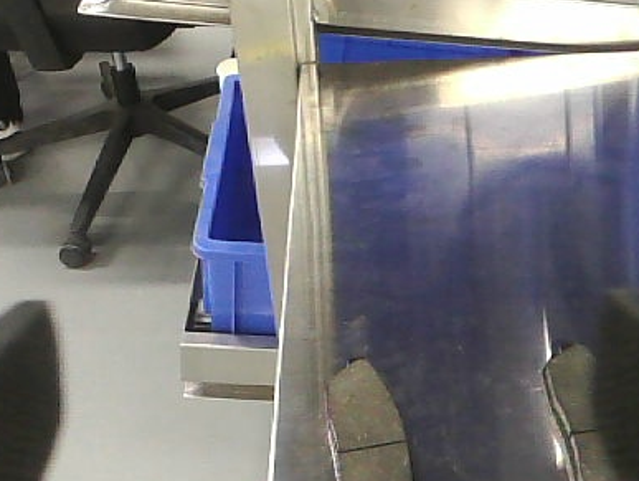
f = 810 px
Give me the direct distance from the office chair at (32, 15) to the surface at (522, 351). 1.14m
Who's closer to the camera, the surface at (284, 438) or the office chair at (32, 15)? the surface at (284, 438)
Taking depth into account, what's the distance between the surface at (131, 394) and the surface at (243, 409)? 0.19m
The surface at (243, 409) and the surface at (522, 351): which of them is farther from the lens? the surface at (243, 409)
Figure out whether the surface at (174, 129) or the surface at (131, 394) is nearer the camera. the surface at (131, 394)
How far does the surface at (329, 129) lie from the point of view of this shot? 0.58m
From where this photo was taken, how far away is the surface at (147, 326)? 1.51m
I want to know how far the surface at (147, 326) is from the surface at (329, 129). 1.01m
